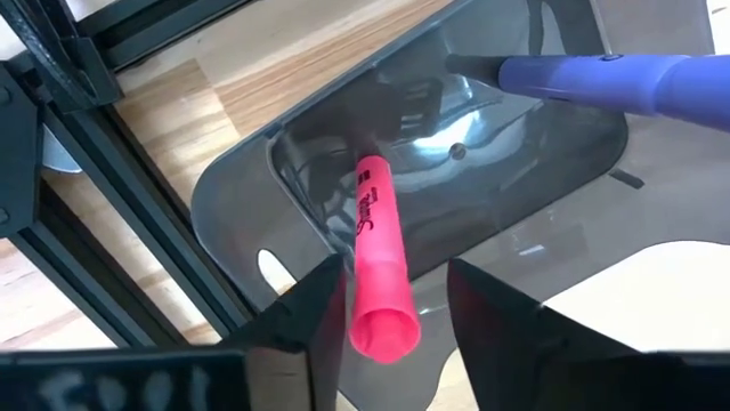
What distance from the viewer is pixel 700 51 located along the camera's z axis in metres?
0.189

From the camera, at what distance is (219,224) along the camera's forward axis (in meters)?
0.125

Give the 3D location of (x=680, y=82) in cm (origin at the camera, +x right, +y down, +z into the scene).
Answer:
(7.7, -3.1, 9.0)

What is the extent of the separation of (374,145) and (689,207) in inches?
6.03

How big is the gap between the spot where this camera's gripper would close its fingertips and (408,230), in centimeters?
10.9

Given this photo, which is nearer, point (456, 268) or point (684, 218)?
point (456, 268)

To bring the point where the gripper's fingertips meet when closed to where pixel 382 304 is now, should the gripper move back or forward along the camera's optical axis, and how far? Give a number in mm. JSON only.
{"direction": "back", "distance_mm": 19}

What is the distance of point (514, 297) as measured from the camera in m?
0.080

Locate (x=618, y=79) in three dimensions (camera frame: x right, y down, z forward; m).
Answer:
(0.074, -0.039, 0.109)

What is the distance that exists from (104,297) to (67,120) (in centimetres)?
9.4

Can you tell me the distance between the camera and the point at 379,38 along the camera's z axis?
175 mm

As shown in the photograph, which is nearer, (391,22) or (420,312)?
(391,22)

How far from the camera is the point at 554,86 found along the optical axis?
14.0 cm

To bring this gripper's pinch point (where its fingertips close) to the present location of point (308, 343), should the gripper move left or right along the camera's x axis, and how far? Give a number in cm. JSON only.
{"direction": "left", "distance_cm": 2.0}

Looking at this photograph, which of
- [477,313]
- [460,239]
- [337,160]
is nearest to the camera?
[477,313]

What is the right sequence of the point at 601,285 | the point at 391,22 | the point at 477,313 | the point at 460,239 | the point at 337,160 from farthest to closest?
the point at 601,285 > the point at 460,239 > the point at 337,160 > the point at 391,22 > the point at 477,313

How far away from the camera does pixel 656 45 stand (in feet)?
0.610

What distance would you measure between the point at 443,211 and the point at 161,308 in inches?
7.09

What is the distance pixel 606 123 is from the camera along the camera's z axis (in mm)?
201

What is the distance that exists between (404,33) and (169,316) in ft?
0.694

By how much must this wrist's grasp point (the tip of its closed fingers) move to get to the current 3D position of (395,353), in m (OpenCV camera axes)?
(-0.003, 0.017, -0.018)

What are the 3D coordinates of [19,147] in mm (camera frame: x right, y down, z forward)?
(-150, -26, 158)

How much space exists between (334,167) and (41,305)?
0.193 meters

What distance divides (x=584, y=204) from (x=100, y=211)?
0.900 ft

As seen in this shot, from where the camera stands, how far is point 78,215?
0.196 metres

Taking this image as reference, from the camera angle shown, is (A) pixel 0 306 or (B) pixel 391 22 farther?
(A) pixel 0 306

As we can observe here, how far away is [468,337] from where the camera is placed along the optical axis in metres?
0.091
